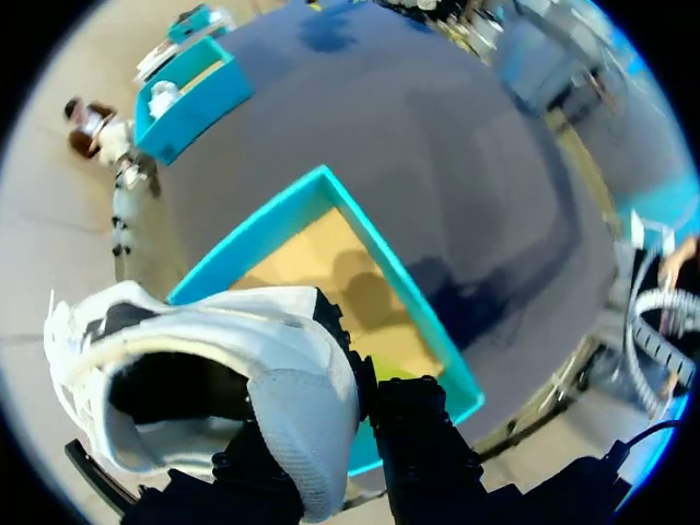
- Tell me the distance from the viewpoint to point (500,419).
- Looks like 349 mm.
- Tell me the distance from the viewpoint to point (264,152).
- Looks like 419 mm.
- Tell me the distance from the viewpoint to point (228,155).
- Looks like 427 mm.
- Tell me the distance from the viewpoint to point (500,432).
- Looks like 1039 mm.
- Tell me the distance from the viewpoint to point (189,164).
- Looks like 436 mm.
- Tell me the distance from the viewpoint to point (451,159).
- Looks like 388 mm.
